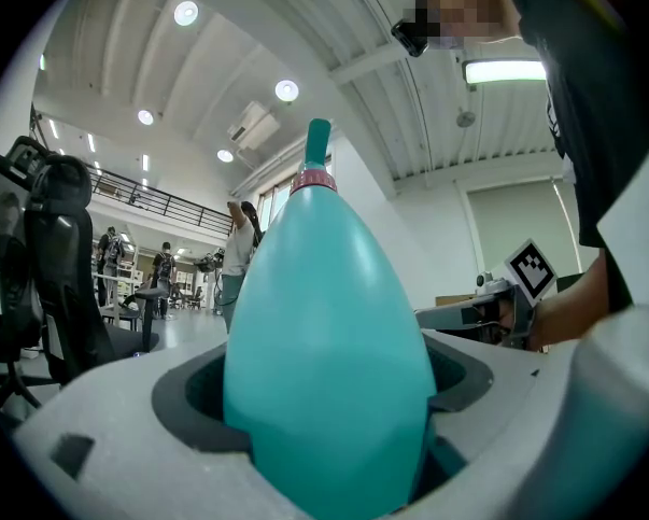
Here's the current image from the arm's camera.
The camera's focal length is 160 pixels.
* **range the surface at 271,187 to the surface at 263,212:** 0.90 meters
* **the surface at 263,212 z distance from camera:** 5.29 meters
* **the surface at 440,300 vs the surface at 271,187 nearer:** the surface at 440,300
* **relative depth the surface at 203,170 wrt the surface at 411,117:** 2.96 meters
